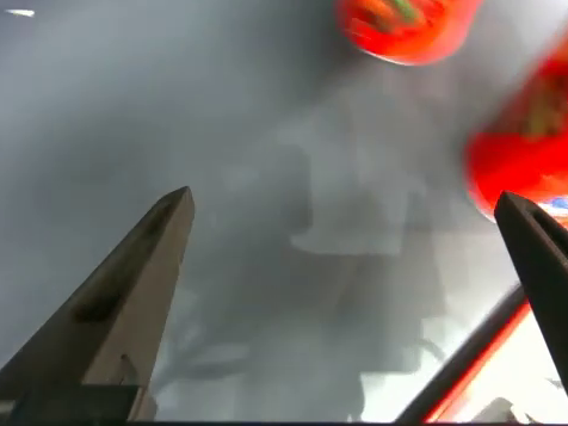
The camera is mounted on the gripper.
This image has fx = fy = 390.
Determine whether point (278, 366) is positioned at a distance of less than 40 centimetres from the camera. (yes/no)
yes
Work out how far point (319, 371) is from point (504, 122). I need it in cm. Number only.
13.9
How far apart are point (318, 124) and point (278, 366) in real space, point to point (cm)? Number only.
12.5
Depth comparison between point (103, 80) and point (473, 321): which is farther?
point (103, 80)
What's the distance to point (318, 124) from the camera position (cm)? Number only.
21.3
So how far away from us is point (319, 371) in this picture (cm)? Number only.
17.5
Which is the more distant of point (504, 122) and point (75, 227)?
point (75, 227)
